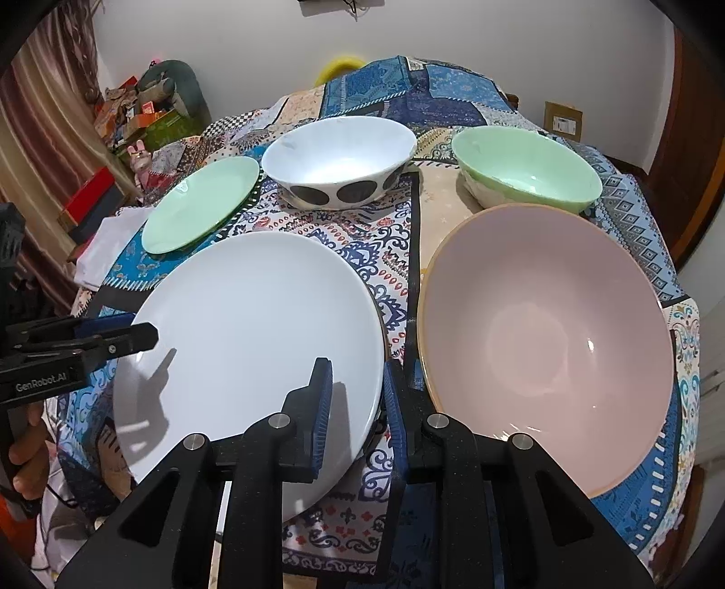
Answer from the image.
Looking through the camera, the pink bowl at column 548, row 335 is about 14 centimeters away.
Relative to the camera, point column 480, row 207 sits at a depth of 22 centimeters.
Between the spotted bowl at column 340, row 159 and point column 286, row 219, the lens is nearest to point column 286, row 219.
